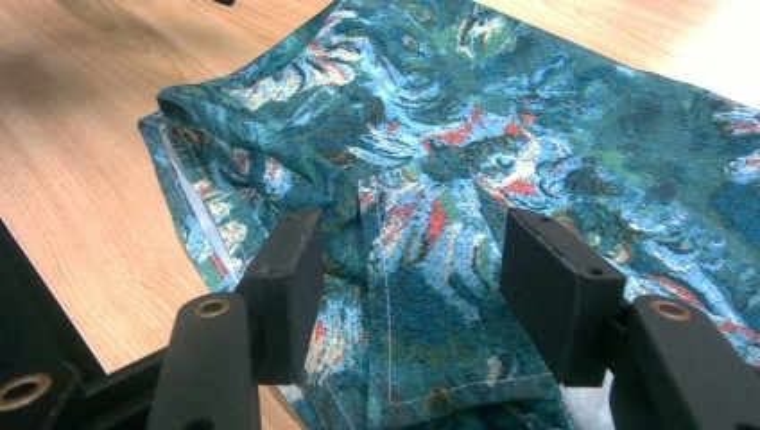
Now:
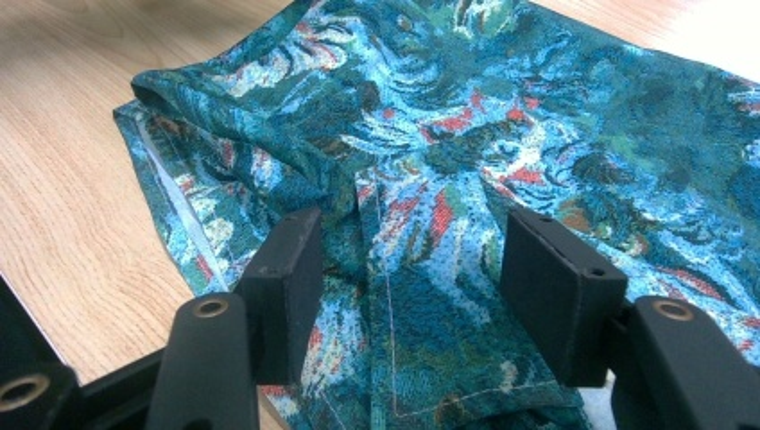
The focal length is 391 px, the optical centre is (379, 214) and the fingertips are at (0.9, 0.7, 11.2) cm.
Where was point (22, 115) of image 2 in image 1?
[55, 124]
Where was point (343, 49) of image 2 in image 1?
[351, 67]
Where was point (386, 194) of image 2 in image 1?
[386, 201]
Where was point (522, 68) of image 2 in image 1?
[520, 87]
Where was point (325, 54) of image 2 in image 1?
[335, 71]
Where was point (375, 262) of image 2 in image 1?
[375, 263]
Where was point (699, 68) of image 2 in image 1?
[687, 89]
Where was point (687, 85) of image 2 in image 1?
[675, 104]
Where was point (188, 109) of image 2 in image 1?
[207, 121]
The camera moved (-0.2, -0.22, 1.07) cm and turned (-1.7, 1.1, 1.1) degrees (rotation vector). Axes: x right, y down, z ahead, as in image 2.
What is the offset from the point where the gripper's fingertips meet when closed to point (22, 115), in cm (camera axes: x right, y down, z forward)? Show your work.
Match in image 1: (55, 124)
Lens distortion: small
With the camera's turn undone = (55, 124) rotated by (1.7, -1.1, -1.1) degrees = (38, 117)
Parallax in x = 38 - 22 = 16 px
Pixels from centre = 38 - 379 = -341 px
Depth = (focal length * move right - pixels from centre * move ahead) / parallax = (391 * (-0.2) - (-341) * 1.07) / 16 = (-78.2 - (-364.87)) / 16 = 286.67 / 16 = 17.9 cm
Right of the camera: about -16.5 cm
Down from the camera: about -4.6 cm
From the fingertips = (right, down, depth) - fingertips = (-16.5, -4.6, 17.9) - (0.9, 0.7, 11.2) = (-17.4, -5.3, 6.7) cm
Is that point where the fingertips would close? no
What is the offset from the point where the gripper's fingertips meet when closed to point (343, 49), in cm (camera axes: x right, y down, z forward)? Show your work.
Match in image 1: (351, 67)
Lens distortion: small
With the camera's turn undone = (351, 67) rotated by (1.7, -1.1, -1.1) degrees = (340, 54)
Parallax in y = 54 - 49 = 5 px, too small to triangulate
Depth by eye: about 18.2 cm
Right of the camera = (x - centre x) * depth / focal length = (343 - 379) * 18.2 / 391 = -1.7 cm
Down from the camera = (y - centre y) * depth / focal length = (49 - 214) * 18.2 / 391 = -7.7 cm
From the fingertips = (right, down, depth) - fingertips = (-1.7, -7.7, 18.2) - (0.9, 0.7, 11.2) = (-2.6, -8.4, 7.0) cm
Is that point where the fingertips would close? no
